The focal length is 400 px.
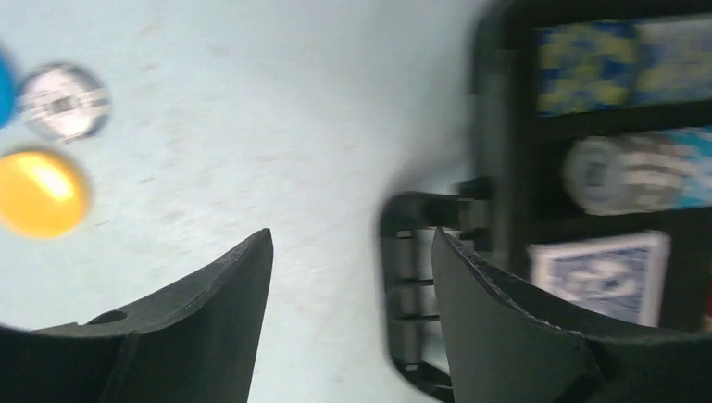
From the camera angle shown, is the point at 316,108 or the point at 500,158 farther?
the point at 316,108

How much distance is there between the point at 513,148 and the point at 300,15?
128 millimetres

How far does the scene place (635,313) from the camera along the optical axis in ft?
0.70

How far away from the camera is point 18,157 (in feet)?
0.70

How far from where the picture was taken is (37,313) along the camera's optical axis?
0.25 m

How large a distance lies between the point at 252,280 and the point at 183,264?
0.490 ft

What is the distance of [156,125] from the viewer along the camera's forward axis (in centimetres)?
21.9

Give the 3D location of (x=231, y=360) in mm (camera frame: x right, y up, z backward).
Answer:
(-31, -40, -101)

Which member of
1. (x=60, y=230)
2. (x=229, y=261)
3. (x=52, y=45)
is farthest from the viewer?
(x=60, y=230)

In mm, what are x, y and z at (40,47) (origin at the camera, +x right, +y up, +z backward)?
(-163, 79, -202)

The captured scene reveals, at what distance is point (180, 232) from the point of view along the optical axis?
240 mm

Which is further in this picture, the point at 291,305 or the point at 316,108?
the point at 291,305

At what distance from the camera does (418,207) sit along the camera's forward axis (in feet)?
0.72

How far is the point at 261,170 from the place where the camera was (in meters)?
0.23

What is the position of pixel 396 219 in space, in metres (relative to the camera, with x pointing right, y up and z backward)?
(0.023, -0.010, -0.226)

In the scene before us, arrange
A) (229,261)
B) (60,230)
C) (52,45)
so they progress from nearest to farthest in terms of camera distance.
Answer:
(229,261)
(52,45)
(60,230)

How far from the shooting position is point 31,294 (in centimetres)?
24.4

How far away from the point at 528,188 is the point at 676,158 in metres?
0.07

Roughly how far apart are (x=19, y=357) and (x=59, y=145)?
22.4 centimetres

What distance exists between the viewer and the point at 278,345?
27.1 centimetres

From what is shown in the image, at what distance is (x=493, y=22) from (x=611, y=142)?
0.08m

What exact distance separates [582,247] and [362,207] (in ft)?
0.40

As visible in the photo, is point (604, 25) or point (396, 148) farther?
point (396, 148)
